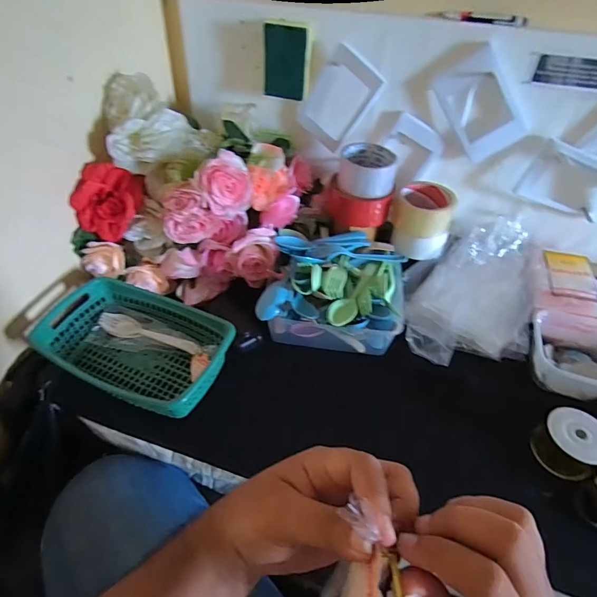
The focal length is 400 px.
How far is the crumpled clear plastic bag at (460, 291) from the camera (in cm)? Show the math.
Opposite edges: (500, 217), (499, 360)
True span ≈ 22.6 cm
Apparent span = sqrt((500 - 499)^2 + (360 - 217)^2) = 143 px
Distance = focal length * true span / apparent span = 400 * 22.6 / 143 = 63.2 cm
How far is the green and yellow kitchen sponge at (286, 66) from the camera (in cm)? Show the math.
Opposite edges: (286, 22), (286, 99)
True span ≈ 12.0 cm
Apparent span = 99 - 22 = 77 px
Distance = focal length * true span / apparent span = 400 * 12.0 / 77 = 62.3 cm
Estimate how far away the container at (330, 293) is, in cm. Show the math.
Opposite edges: (256, 303), (404, 303)
True span ≈ 23.0 cm
Apparent span = 404 - 256 = 148 px
Distance = focal length * true span / apparent span = 400 * 23.0 / 148 = 62.2 cm
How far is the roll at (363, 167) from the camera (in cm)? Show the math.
Opposite edges: (337, 171), (397, 170)
True span ≈ 9.5 cm
Apparent span = sqrt((397 - 337)^2 + (171 - 170)^2) = 60 px
Distance = focal length * true span / apparent span = 400 * 9.5 / 60 = 63.3 cm
